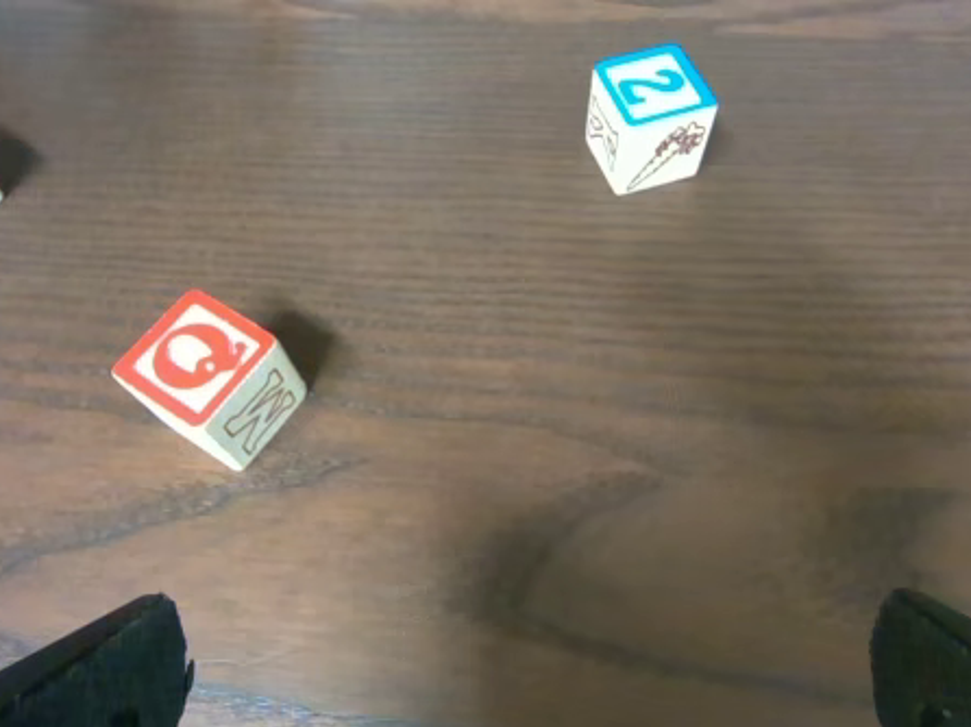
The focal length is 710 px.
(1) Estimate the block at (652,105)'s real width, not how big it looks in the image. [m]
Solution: 0.042
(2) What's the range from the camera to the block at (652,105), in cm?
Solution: 20.8
